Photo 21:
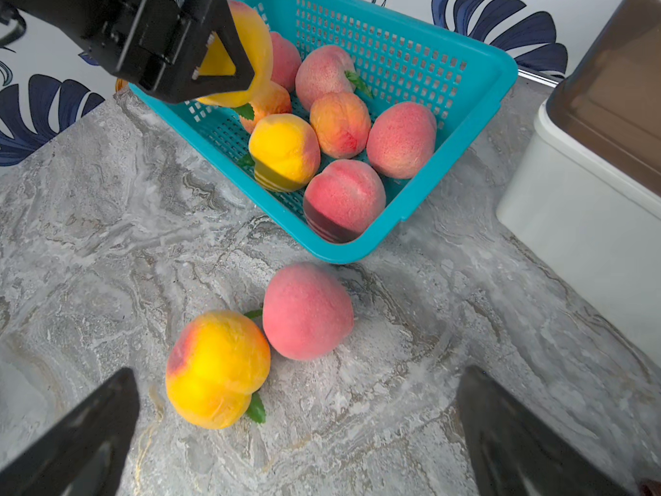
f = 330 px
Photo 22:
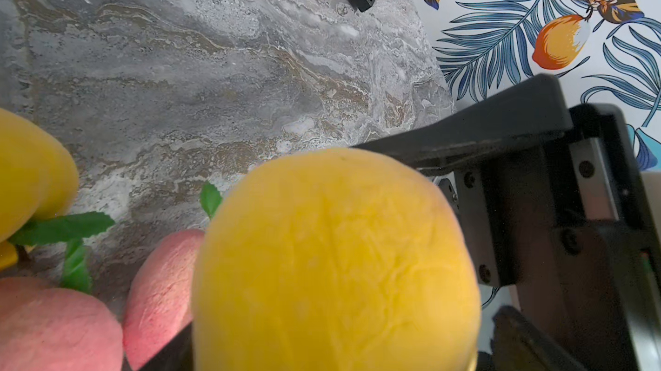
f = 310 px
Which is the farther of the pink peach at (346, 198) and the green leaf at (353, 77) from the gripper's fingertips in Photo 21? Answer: green leaf
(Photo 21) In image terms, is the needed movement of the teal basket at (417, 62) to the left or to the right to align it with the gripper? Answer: left
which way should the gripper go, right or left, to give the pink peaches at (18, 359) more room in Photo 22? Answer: right
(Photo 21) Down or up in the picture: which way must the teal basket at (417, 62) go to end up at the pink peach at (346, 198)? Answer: down
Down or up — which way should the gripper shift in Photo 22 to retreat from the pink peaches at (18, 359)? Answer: up
